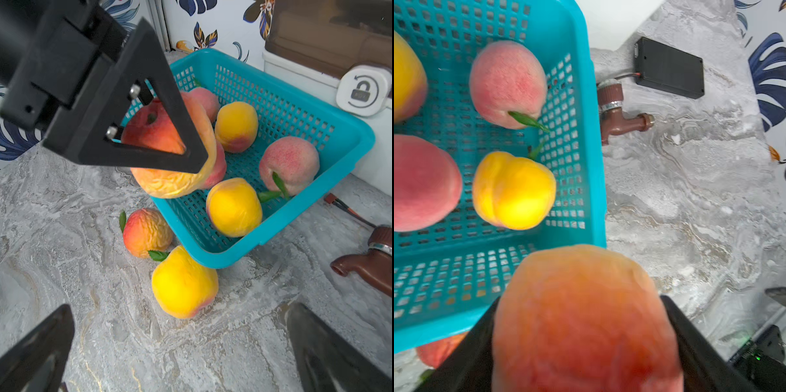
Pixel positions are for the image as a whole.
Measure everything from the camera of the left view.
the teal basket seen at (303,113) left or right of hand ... Right
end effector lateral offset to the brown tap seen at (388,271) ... Right by 23.5 cm
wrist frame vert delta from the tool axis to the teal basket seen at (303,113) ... Up by 4.2 cm
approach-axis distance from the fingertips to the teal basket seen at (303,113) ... 27.2 cm
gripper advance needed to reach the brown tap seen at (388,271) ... 12.7 cm
